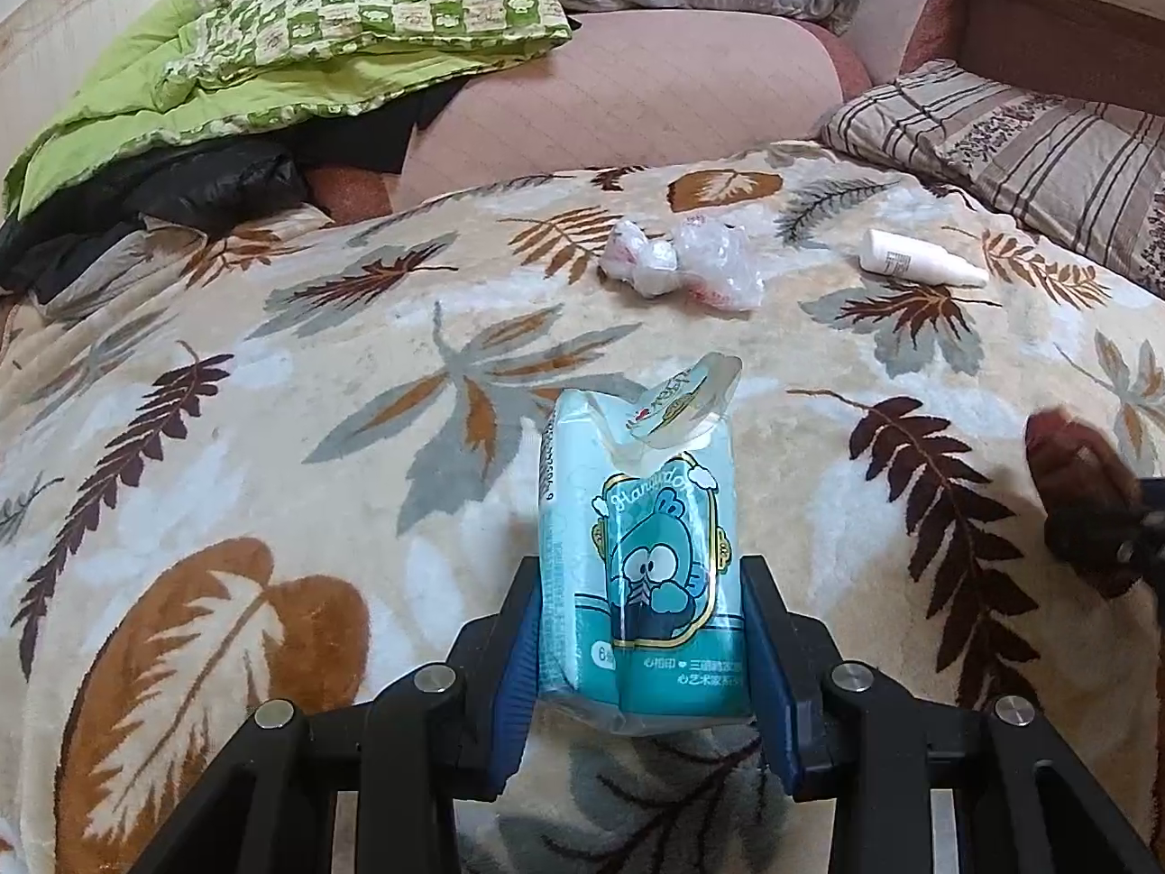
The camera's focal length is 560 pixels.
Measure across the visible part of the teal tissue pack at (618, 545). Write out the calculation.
True size ≈ 4.0 cm
Endpoints: (540, 548), (736, 542)
Size in pixels = √((736 - 540)² + (548 - 542)²) = 196 px
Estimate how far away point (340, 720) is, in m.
0.069
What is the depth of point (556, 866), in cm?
9.7
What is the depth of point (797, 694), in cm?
7.5
